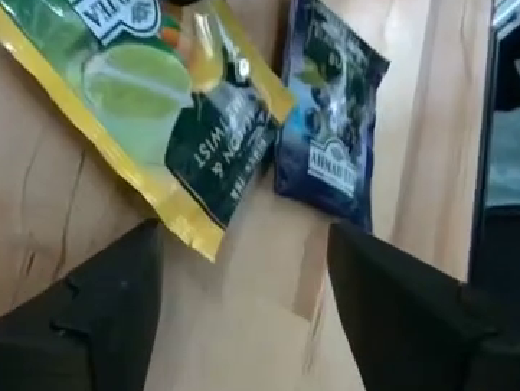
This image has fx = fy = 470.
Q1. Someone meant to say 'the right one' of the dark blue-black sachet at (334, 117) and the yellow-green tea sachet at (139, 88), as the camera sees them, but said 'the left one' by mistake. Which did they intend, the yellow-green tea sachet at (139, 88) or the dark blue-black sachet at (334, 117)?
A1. the dark blue-black sachet

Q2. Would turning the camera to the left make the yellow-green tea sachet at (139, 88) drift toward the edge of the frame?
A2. no

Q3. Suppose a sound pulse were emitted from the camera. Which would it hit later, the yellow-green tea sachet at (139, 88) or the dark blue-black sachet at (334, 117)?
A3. the dark blue-black sachet

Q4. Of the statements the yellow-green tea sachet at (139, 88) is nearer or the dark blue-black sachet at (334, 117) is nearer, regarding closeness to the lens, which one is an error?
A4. the dark blue-black sachet is nearer

